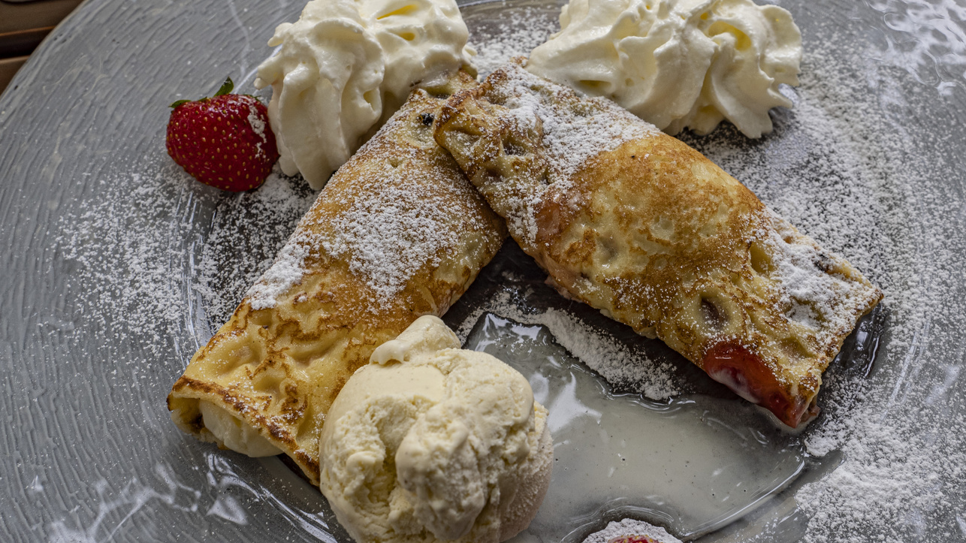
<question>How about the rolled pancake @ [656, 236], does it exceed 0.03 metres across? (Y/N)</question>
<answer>Y.</answer>
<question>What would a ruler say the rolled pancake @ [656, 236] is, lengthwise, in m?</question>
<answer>About 0.123 metres.</answer>
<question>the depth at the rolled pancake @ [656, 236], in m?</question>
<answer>About 0.278 metres.</answer>
